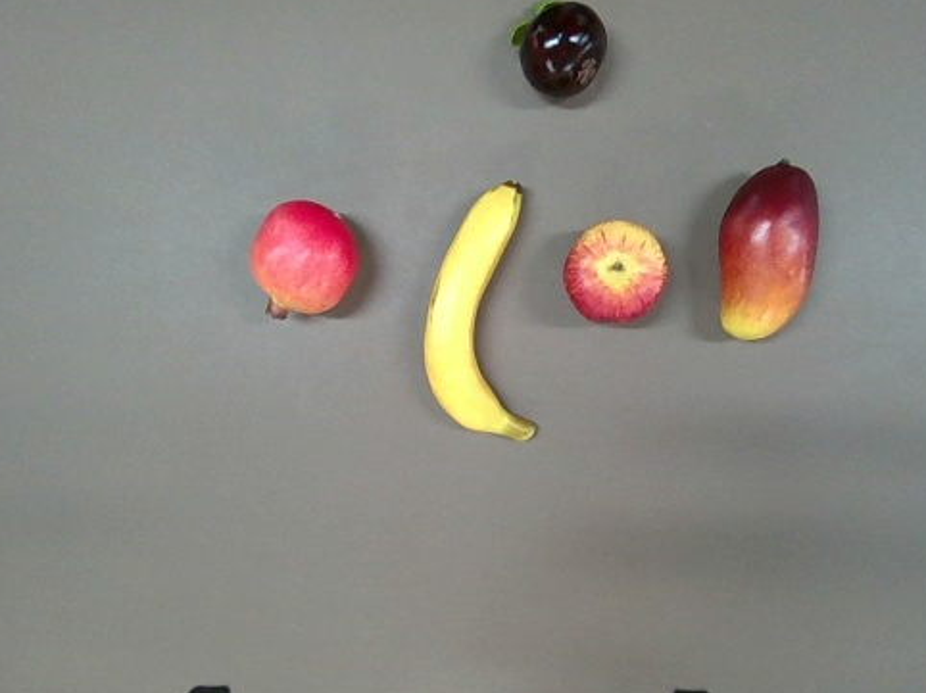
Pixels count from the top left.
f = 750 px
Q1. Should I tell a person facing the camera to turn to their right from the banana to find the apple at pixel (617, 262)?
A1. No.

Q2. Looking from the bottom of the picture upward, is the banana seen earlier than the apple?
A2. Yes.

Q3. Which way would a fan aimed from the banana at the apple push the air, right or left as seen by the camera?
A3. Right.

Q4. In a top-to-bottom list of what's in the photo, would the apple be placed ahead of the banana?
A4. Yes.

